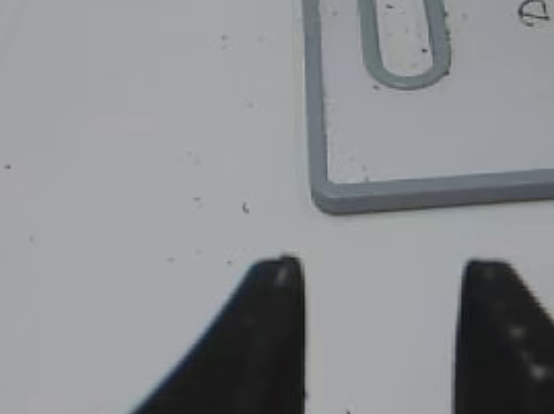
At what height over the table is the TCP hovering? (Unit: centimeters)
23.3 cm

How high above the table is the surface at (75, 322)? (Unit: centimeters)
0.0 cm

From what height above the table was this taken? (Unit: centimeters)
34.4 cm

